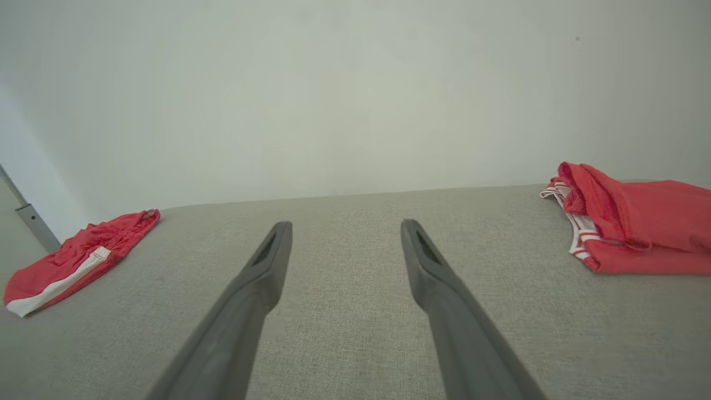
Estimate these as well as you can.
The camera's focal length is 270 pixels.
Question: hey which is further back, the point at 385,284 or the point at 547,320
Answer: the point at 385,284

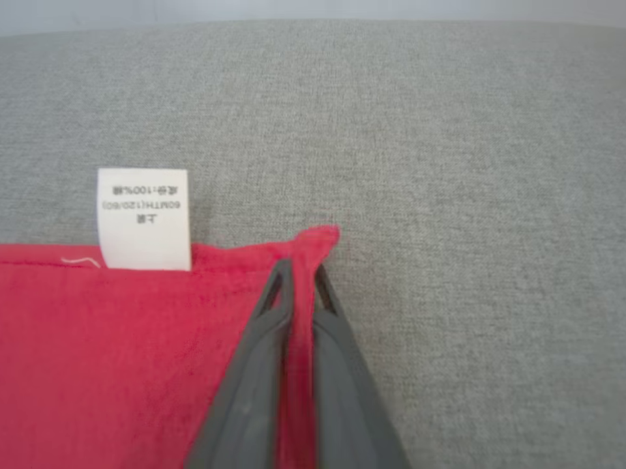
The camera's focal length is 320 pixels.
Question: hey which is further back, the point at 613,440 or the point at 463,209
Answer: the point at 463,209

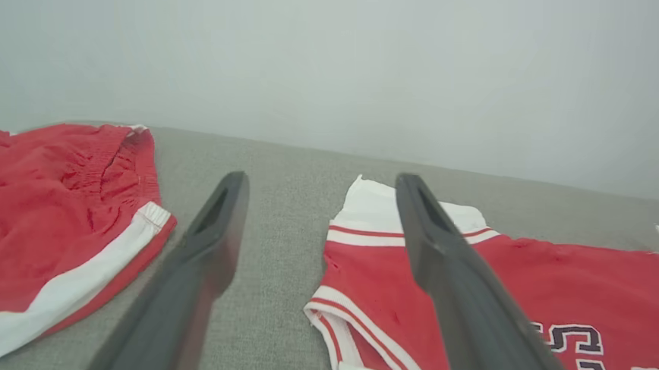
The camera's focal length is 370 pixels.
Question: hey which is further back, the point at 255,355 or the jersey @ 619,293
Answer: the jersey @ 619,293

